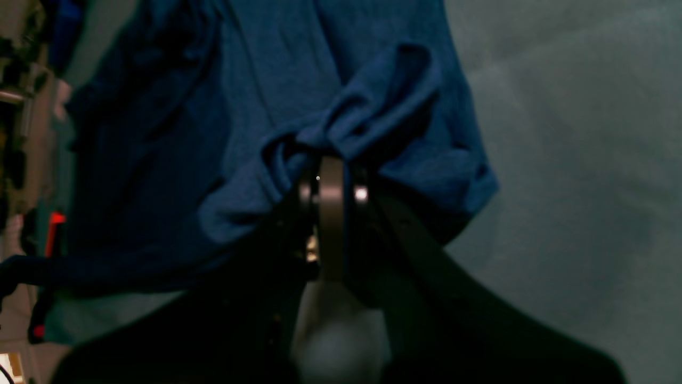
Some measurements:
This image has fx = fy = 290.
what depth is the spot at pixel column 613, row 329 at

~4.2 inches.

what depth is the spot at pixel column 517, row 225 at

~5.0 inches.

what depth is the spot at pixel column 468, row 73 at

~5.6 inches.

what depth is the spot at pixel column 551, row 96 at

~4.9 inches.

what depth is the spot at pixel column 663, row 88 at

~4.2 inches.

